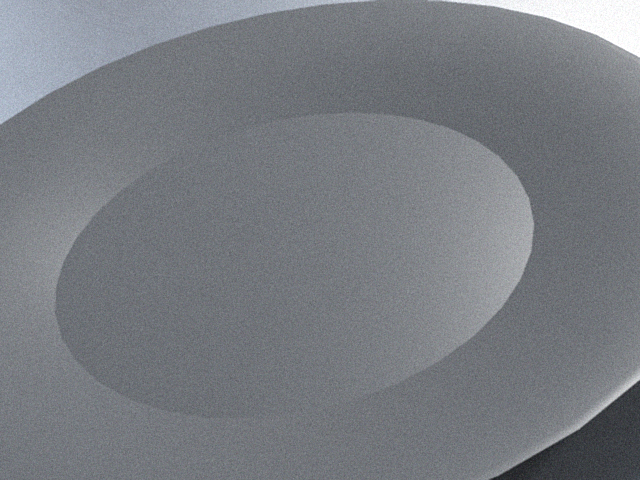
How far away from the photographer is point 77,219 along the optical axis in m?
0.429

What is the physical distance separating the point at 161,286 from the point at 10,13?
0.815ft

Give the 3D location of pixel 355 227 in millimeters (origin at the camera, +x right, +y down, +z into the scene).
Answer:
(11, -4, 399)

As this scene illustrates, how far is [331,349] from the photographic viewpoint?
0.355 metres

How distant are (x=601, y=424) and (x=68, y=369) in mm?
152

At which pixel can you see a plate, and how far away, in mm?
(322, 249), 393 mm

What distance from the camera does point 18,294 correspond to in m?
0.397

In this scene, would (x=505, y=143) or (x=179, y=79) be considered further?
(x=179, y=79)

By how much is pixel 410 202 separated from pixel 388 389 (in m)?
0.085

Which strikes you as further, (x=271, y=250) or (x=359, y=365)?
(x=271, y=250)

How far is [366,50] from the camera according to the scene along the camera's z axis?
0.471 m

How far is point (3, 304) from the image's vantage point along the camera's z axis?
1.288ft

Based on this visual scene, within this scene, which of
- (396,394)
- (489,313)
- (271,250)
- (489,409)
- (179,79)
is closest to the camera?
(489,409)

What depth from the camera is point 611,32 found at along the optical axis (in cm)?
47.4

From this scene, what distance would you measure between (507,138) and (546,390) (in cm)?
12.9

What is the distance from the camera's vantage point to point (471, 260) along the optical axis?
37.5cm

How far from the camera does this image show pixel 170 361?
36.3cm

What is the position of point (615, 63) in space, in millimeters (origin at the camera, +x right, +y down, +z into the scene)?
(99, -59, 421)
